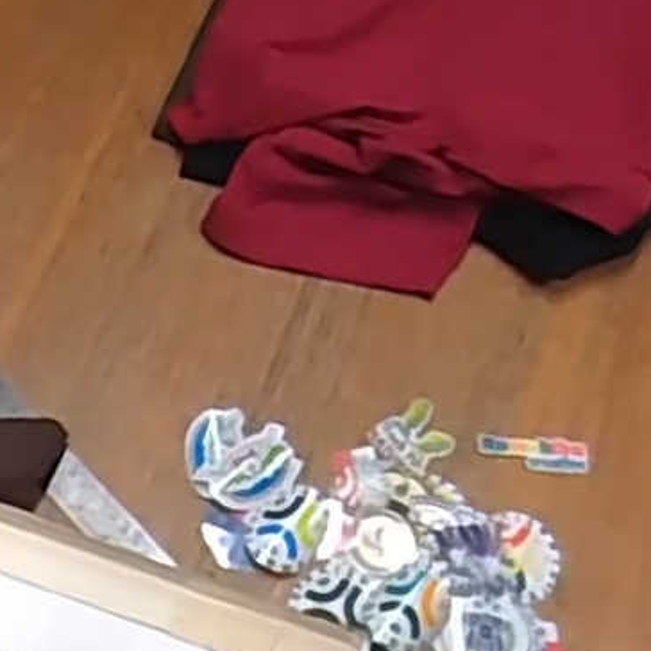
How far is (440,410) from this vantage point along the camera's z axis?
2.683 feet

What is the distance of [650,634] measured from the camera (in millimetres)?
773

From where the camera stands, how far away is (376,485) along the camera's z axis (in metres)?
0.788

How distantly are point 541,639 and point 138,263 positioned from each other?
0.358 metres

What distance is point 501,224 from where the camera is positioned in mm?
866

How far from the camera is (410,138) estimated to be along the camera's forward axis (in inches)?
32.96

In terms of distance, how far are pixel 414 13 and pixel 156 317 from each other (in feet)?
1.022

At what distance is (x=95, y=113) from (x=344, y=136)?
0.197 m

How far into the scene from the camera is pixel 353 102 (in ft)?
2.762

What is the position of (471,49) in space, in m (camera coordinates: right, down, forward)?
(0.107, -0.204, 0.894)

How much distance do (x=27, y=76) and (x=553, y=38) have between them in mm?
407

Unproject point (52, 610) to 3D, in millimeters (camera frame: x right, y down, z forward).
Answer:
(-125, 130, 558)

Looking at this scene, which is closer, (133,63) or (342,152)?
(342,152)

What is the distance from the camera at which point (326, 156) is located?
84.4 centimetres

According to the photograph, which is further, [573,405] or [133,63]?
[133,63]

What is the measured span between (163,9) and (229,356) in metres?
0.309

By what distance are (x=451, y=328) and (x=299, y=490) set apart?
16.6 cm

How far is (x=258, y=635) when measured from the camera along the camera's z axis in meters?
0.571

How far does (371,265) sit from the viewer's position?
860 millimetres

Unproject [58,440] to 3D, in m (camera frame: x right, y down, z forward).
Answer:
(-0.170, 0.073, 0.768)

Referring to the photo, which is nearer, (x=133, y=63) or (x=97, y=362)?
(x=97, y=362)
